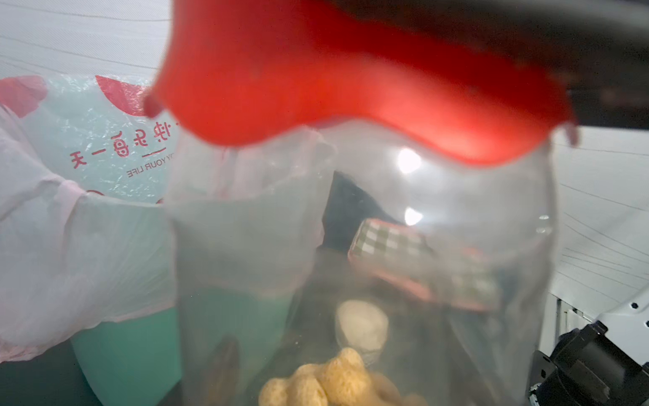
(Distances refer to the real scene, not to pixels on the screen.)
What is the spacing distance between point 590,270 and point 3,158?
81.5 cm

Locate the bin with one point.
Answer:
(127, 383)

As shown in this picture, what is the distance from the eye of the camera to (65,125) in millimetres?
242

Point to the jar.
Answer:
(358,257)

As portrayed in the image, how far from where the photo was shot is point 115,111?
0.899 feet

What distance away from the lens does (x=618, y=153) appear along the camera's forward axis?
47.2 cm

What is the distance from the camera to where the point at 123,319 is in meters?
0.159

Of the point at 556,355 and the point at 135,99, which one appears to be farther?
the point at 556,355

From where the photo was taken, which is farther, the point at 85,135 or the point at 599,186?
the point at 599,186

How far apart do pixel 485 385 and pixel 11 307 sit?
0.216 m

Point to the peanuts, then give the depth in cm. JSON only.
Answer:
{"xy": [333, 402], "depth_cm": 6.0}

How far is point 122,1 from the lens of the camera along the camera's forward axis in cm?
45.9

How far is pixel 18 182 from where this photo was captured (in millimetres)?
140

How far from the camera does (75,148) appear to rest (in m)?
0.248

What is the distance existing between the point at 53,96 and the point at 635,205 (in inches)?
32.08

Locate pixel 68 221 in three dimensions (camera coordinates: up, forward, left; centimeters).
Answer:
(-0.8, 13.8, 11.9)

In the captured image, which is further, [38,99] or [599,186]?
[599,186]

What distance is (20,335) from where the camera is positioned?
149 mm

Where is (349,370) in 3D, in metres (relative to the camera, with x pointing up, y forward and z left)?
(-0.036, 0.065, -0.006)

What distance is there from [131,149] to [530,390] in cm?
56.2
